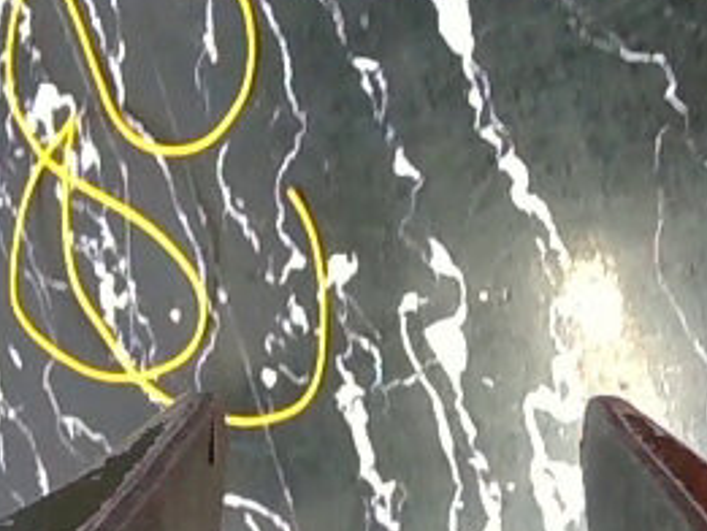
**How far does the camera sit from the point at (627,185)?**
The point at (627,185) sits about 314 mm away.

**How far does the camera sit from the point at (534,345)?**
The point at (534,345) sits about 341 mm away.

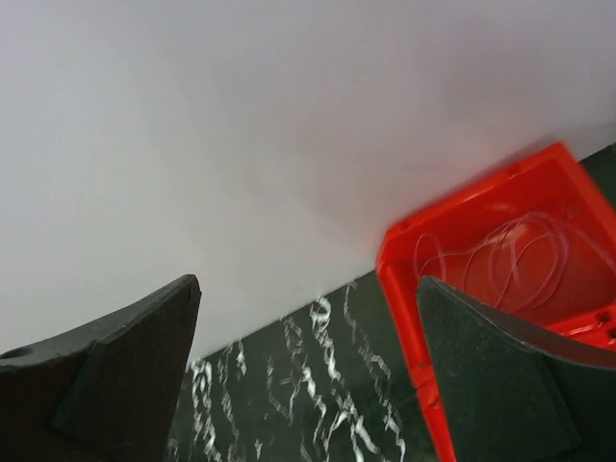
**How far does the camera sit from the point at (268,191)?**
The point at (268,191) sits about 244 mm away.

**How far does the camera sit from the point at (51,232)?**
The point at (51,232) sits about 223 mm away.

